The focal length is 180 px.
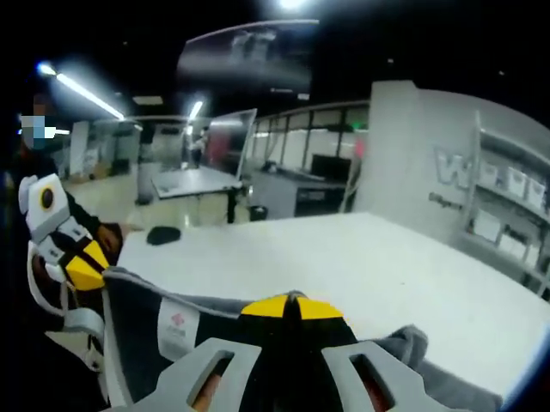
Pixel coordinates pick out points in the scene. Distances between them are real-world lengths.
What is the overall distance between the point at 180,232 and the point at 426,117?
2970 millimetres

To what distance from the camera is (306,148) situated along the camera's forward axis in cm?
417.9

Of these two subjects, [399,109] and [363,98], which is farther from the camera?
[363,98]

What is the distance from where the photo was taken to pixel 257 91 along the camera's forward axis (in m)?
0.480

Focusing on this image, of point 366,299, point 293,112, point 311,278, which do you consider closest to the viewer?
point 366,299

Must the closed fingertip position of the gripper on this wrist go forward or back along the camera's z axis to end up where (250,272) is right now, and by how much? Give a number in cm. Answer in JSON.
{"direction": "forward", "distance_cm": 22.6}

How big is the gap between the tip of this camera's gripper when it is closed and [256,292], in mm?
202

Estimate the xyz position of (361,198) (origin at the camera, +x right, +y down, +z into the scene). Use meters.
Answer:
(1.131, -0.230, 2.603)

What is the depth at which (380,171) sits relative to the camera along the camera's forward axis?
235.8 cm

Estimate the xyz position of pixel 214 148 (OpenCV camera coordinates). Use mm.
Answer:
(-287, -258, 650)

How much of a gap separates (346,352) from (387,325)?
27.8 centimetres

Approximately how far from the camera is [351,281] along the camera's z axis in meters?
0.367

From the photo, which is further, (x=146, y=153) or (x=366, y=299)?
(x=146, y=153)

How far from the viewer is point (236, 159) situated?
0.537 metres

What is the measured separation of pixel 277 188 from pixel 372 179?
4.597 feet

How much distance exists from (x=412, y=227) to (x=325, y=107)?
3.173 meters

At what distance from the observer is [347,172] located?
2.671 meters

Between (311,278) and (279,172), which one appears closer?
(311,278)

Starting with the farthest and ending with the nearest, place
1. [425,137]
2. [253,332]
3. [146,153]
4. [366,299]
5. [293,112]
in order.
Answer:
[293,112] → [146,153] → [425,137] → [366,299] → [253,332]

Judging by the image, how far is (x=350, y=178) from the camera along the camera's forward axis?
2.596m

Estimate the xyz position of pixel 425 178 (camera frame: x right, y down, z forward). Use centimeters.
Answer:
(190.3, -47.9, 193.4)

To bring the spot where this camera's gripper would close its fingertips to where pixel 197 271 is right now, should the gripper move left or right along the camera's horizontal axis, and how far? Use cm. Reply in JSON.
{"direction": "left", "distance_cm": 18.9}

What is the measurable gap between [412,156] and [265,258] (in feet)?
8.497

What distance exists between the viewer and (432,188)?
1873 millimetres

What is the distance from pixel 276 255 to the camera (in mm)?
437

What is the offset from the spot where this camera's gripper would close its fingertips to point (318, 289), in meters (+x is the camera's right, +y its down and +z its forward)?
(0.050, 0.092, 0.201)

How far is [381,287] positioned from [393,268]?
122mm
